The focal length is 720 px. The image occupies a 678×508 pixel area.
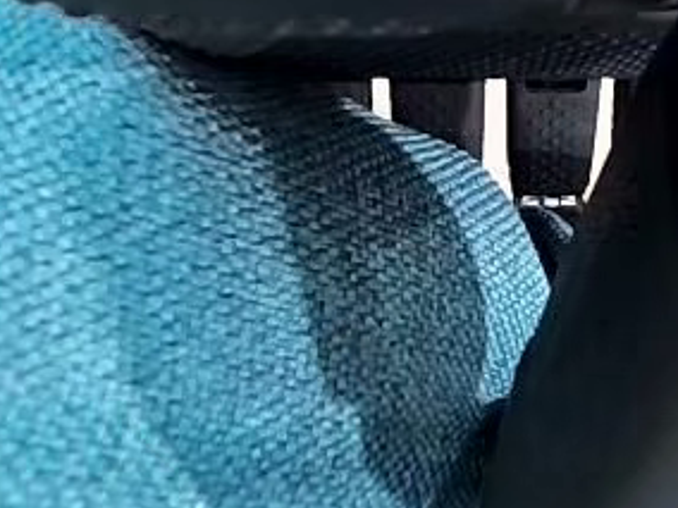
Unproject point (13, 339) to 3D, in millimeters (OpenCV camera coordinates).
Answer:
(-32, 8, 86)

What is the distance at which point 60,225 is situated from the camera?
0.084m

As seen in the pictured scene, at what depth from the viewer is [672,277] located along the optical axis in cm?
6.2

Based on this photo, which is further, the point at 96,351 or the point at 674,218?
the point at 96,351

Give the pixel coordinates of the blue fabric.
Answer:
[151, 342]

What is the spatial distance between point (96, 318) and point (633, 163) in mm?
58

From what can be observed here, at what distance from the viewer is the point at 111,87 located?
0.082 meters

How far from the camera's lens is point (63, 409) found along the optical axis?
0.282 feet

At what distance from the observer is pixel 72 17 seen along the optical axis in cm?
8.1

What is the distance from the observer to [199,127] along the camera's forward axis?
8.2cm

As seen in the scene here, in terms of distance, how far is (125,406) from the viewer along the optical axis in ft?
0.278

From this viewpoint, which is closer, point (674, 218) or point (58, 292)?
point (674, 218)

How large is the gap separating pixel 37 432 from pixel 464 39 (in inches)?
2.37

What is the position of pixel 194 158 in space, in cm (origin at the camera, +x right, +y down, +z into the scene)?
(-1.5, -1.0, 8.2)

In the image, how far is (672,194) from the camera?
0.062 meters
